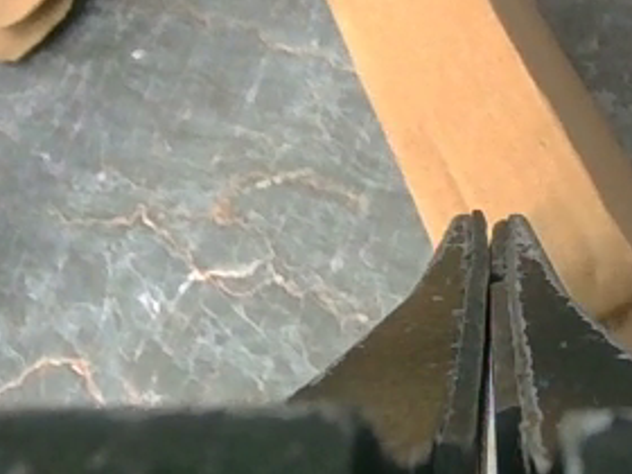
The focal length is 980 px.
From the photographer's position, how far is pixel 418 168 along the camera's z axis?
0.18 m

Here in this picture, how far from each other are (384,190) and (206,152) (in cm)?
9.5

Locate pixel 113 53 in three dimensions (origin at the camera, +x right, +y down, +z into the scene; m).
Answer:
(-0.093, -0.087, 0.477)

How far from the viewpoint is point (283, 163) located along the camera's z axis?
0.39 metres

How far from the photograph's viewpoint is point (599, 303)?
158mm

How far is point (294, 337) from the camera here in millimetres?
364

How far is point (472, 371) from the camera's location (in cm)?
8.8

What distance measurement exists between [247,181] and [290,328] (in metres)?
0.07

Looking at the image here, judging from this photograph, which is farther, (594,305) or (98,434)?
(594,305)

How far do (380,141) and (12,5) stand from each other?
0.748ft

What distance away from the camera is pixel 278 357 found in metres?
0.37

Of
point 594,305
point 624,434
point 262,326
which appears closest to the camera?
point 624,434

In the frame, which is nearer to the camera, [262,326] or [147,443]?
[147,443]

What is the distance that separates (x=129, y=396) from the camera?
40.6cm

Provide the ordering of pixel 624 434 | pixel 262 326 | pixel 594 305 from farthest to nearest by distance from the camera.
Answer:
pixel 262 326
pixel 594 305
pixel 624 434

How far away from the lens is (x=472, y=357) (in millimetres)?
91

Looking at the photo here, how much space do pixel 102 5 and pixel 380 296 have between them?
23.6cm

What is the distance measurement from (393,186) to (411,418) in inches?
11.10

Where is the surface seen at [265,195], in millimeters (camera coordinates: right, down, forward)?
(-18, -17, 393)

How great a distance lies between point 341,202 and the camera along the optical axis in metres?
0.37

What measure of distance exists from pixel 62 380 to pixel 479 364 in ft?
1.19

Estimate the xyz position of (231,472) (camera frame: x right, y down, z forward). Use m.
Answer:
(-0.003, 0.008, 0.035)
